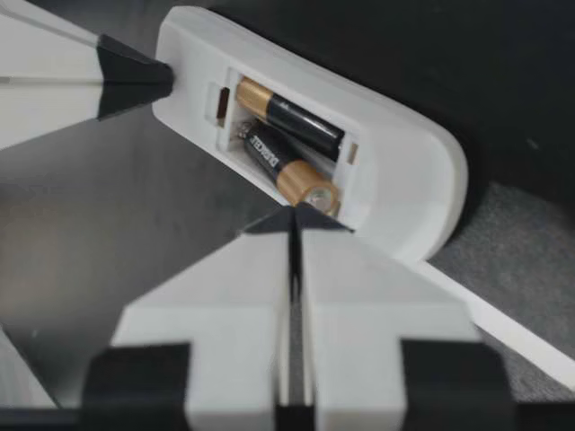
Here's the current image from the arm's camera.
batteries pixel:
(287, 165)
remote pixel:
(404, 189)
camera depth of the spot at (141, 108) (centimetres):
29.1
